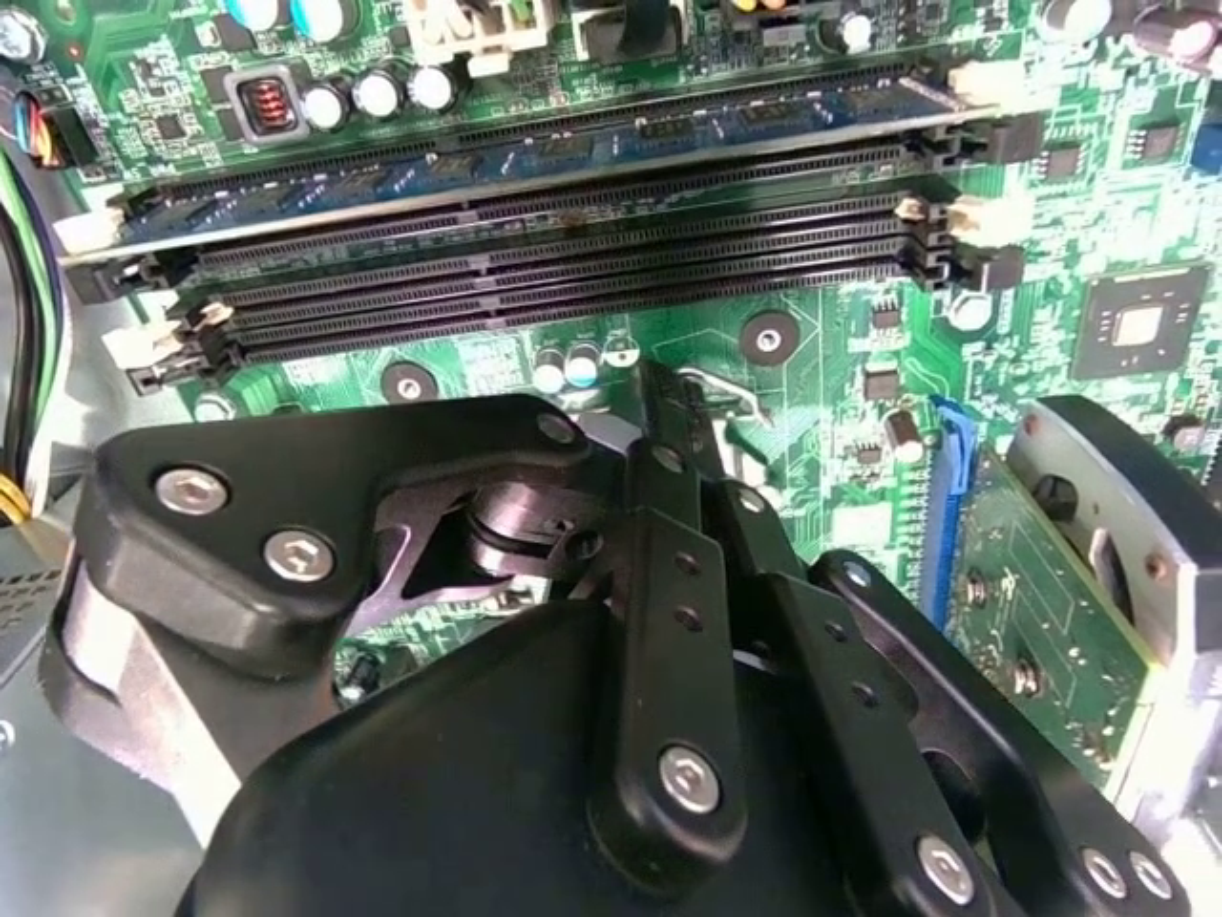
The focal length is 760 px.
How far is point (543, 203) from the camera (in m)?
0.132
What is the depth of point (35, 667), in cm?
12.9
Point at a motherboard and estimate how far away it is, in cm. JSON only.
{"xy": [884, 218], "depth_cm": 13.2}
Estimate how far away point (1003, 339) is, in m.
0.151
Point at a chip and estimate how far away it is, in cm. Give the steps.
Pixel: (1138, 316)
Opposite edges: (1079, 331), (1196, 315)
Apparent size = sqrt((1196 - 1079)^2 + (331 - 315)^2) = 118 px
Actual size: about 2.2 cm
Depth = focal length * actual size / apparent size = 760 * 2.2 / 118 = 14.2 cm
